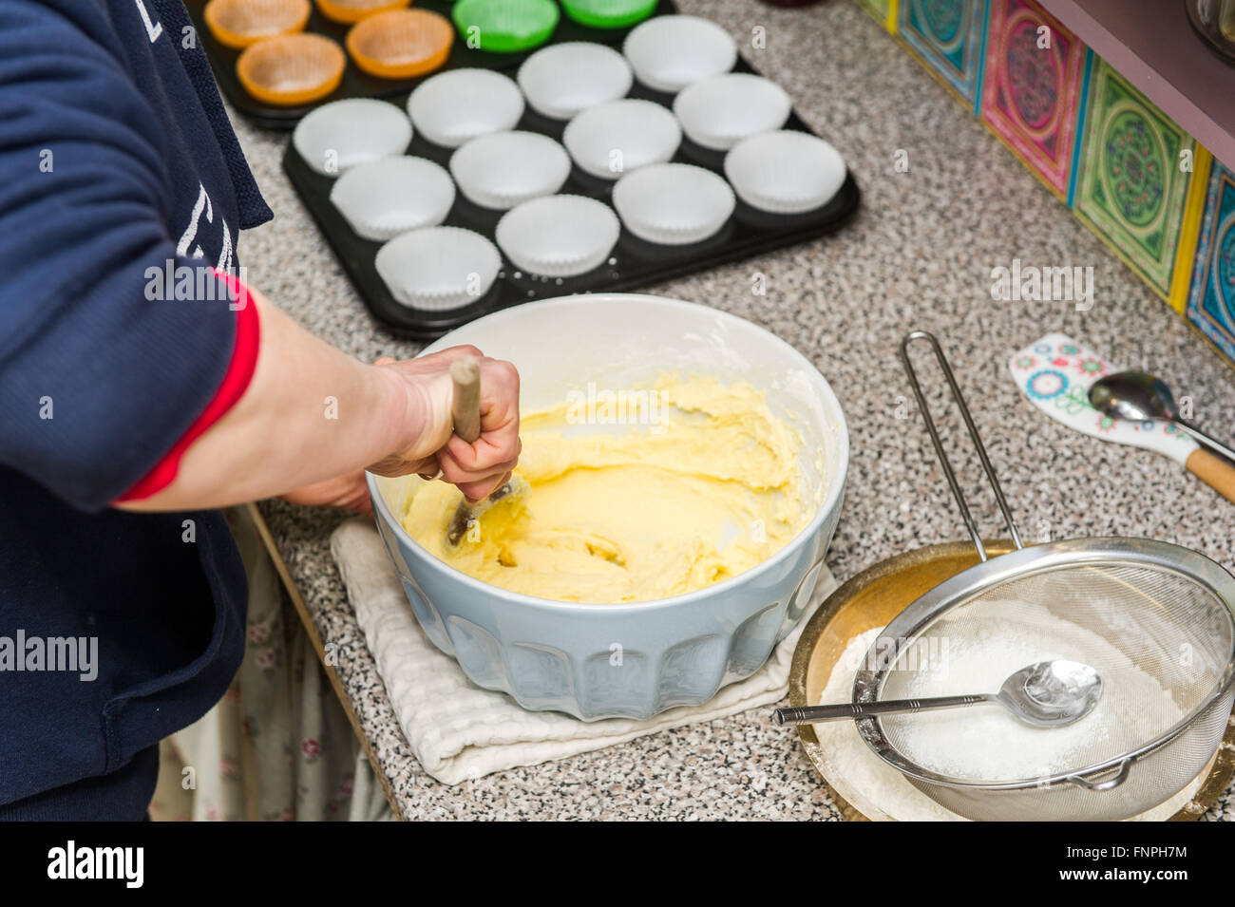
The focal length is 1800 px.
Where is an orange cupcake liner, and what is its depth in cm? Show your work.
Location: (400, 44)
Endpoints: (347, 48), (453, 37)
Apparent size = sqrt((453 - 347)^2 + (48 - 37)^2) = 107 px
Actual size ≈ 7.7 cm
Distance from the camera = focal length * actual size / apparent size = 1800 * 7.7 / 107 = 129.5 cm
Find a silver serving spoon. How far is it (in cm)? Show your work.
Location: (1016, 696)
Endpoints: (772, 716), (1100, 689)
Apparent size = sqrt((1100 - 772)^2 + (716 - 689)^2) = 329 px
Actual size ≈ 16.4 cm
Distance from the camera = focal length * actual size / apparent size = 1800 * 16.4 / 329 = 89.7 cm
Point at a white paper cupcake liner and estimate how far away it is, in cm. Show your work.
Location: (393, 197)
Endpoints: (332, 202), (453, 189)
Apparent size = sqrt((453 - 332)^2 + (202 - 189)^2) = 122 px
Actual size ≈ 8.1 cm
Distance from the camera = focal length * actual size / apparent size = 1800 * 8.1 / 122 = 119.5 cm
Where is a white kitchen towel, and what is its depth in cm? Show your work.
Location: (489, 714)
Endpoints: (374, 655), (782, 696)
Apparent size = sqrt((782 - 374)^2 + (696 - 655)^2) = 410 px
Actual size ≈ 21.5 cm
Distance from the camera = focal length * actual size / apparent size = 1800 * 21.5 / 410 = 94.4 cm
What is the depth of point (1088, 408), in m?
1.06
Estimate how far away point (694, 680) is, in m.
0.91
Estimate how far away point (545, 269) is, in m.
1.14
